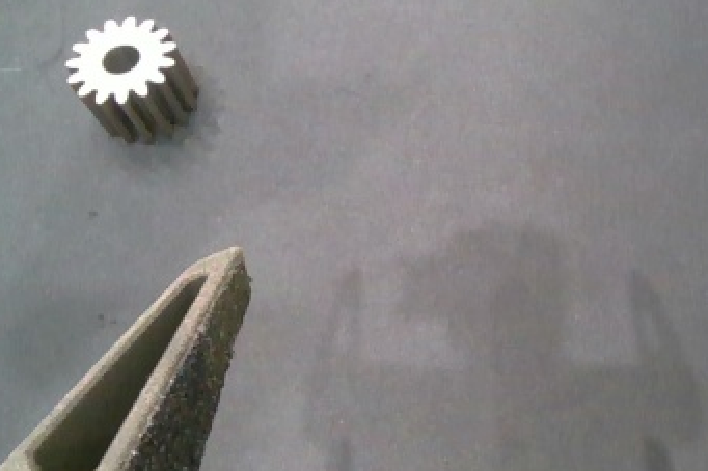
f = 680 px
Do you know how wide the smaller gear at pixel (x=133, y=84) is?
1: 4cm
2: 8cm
1
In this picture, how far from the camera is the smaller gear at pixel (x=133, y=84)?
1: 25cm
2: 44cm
1
